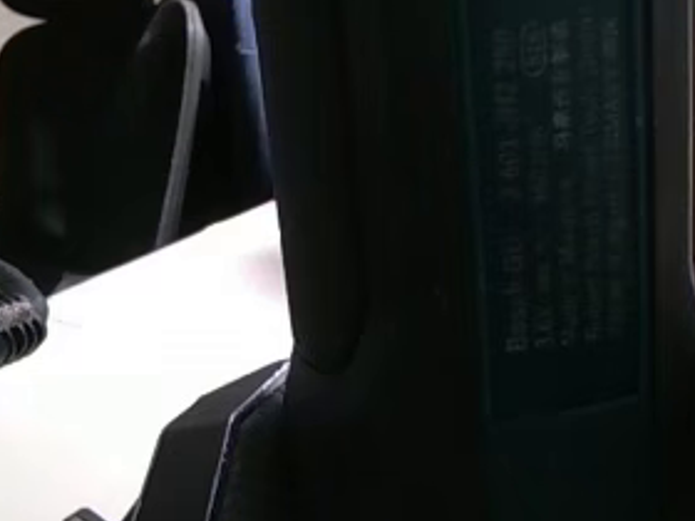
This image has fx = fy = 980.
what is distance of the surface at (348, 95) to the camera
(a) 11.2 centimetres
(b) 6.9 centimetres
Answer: (b)
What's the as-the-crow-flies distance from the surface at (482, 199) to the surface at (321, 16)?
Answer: 1.7 centimetres
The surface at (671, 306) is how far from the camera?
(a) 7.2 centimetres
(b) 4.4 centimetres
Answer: (a)
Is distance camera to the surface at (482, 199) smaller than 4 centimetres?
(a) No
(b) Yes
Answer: (a)
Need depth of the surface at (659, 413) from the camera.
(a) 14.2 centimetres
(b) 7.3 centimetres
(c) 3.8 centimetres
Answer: (b)
